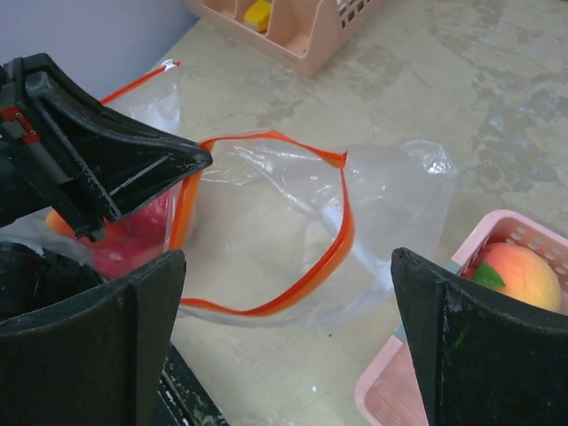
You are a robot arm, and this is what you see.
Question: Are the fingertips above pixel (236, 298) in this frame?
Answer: yes

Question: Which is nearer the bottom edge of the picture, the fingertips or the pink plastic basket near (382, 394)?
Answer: the pink plastic basket near (382, 394)

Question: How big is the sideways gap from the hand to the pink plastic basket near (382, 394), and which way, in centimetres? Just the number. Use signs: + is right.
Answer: 9.0

